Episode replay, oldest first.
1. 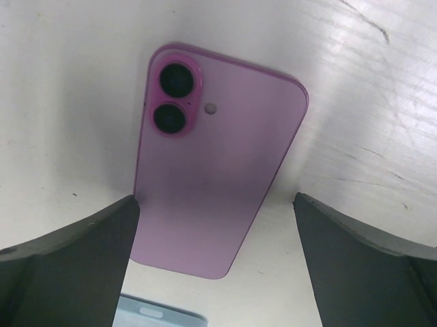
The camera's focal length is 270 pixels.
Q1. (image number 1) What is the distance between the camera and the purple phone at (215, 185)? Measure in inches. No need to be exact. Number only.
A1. 6

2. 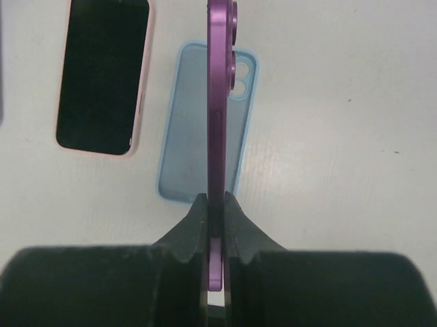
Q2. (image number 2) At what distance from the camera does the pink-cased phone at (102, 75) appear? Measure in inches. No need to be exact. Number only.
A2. 9

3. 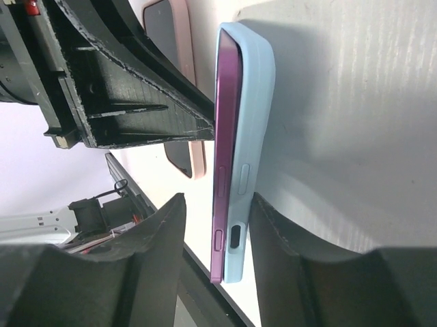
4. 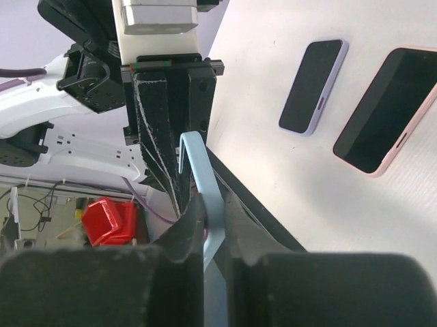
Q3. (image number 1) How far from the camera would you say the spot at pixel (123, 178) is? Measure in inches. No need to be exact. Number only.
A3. 6

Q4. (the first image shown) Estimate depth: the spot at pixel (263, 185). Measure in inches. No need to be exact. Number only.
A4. 6

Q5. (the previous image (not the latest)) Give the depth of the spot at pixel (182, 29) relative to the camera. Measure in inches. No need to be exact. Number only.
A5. 7

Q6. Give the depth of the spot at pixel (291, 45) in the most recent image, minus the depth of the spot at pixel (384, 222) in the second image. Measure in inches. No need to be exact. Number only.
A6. 9

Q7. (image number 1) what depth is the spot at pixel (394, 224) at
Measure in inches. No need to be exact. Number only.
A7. 6

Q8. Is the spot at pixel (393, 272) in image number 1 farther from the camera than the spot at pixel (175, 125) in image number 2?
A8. No.

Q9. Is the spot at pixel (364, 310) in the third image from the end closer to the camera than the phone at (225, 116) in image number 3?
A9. Yes.

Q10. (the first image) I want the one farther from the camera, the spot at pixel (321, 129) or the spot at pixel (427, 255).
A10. spot at pixel (321, 129)

